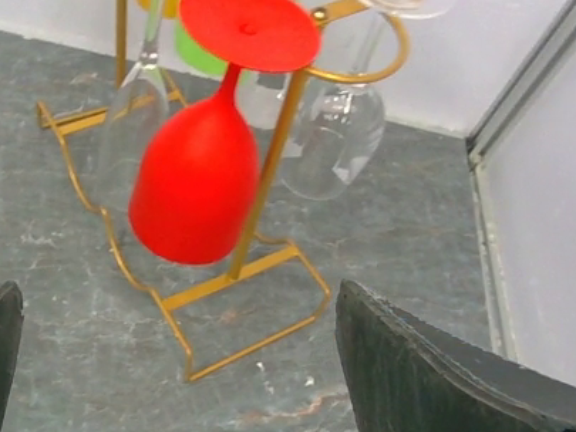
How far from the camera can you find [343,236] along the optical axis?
69.3cm

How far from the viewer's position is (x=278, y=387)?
1.846 feet

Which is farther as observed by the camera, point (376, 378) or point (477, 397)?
point (376, 378)

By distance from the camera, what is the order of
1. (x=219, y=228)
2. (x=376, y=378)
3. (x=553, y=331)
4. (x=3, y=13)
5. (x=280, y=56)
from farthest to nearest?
(x=3, y=13) > (x=553, y=331) > (x=219, y=228) > (x=280, y=56) > (x=376, y=378)

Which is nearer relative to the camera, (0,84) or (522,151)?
(0,84)

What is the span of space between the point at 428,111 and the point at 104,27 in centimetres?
43.4

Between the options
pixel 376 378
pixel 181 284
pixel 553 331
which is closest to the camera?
pixel 376 378

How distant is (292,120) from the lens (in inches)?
15.89

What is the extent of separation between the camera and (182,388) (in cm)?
53.6

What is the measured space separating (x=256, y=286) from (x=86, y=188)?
208mm

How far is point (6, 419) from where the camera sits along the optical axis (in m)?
0.47

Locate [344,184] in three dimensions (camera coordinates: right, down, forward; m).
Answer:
(0.041, -0.024, 0.478)

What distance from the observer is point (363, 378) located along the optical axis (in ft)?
0.43

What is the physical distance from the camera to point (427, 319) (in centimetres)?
65.6

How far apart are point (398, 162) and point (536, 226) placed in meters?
0.17

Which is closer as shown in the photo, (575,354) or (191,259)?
(191,259)

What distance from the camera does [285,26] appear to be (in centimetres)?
32.2

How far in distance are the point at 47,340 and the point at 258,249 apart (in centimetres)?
23.4

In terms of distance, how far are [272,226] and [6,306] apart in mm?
547

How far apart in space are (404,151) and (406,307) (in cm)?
22.9

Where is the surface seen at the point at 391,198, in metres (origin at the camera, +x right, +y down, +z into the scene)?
(0.117, -0.020, 0.746)

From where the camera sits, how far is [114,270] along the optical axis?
586 mm

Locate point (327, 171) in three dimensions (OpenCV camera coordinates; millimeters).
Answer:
(27, -33, 467)
